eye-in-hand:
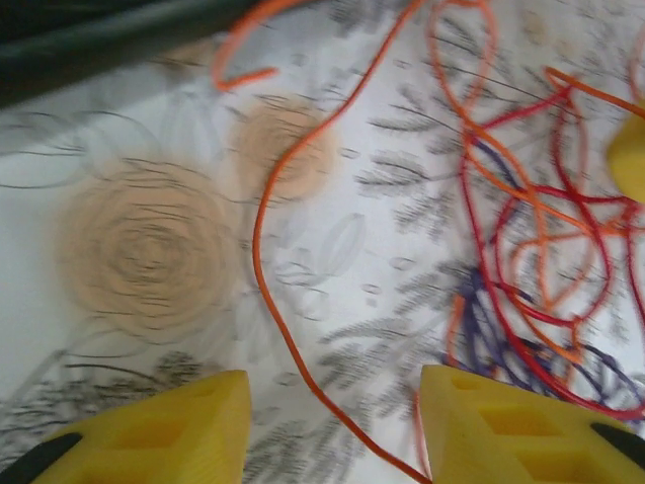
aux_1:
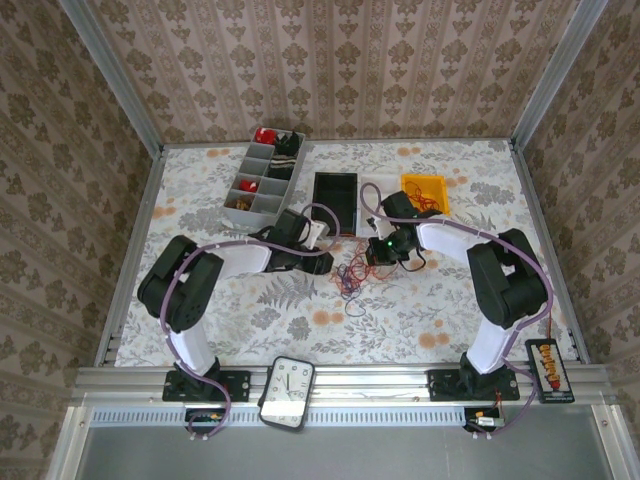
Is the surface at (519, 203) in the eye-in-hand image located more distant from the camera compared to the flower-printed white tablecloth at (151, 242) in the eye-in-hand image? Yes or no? Yes.
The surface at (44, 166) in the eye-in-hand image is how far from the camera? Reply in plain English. Close to 9 cm.
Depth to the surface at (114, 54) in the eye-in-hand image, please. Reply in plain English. Roughly 7 cm from the viewpoint.
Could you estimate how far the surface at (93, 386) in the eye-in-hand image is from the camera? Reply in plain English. Around 9 cm.
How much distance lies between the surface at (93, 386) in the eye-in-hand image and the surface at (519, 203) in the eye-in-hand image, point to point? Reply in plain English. Around 14 cm.
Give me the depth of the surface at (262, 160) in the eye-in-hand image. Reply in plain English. Roughly 11 cm.
